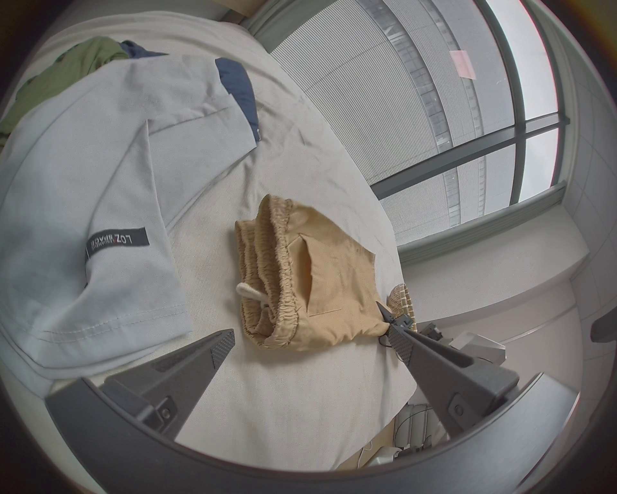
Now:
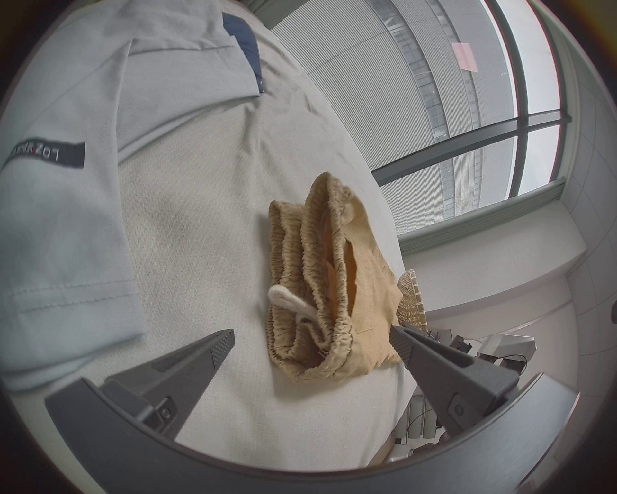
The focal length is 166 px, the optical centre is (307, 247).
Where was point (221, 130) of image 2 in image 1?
[226, 194]
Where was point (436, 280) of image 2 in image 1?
[442, 289]
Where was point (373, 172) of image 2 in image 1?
[375, 185]
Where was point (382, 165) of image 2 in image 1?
[387, 176]
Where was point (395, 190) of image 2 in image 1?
[399, 201]
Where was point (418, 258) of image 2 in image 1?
[423, 267]
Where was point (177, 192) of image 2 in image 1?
[203, 250]
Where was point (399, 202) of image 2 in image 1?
[403, 212]
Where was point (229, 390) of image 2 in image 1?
[233, 365]
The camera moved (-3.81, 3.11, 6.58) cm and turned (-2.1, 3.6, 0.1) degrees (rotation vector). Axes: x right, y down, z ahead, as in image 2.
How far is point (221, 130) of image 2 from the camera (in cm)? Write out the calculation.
Same point in image 1: (226, 194)
Lens distortion: too large to triangulate
Depth ≈ 12.0 cm
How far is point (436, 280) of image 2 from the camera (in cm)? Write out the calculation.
Same point in image 1: (442, 289)
Lens distortion: too large to triangulate
Depth ≈ 163.0 cm
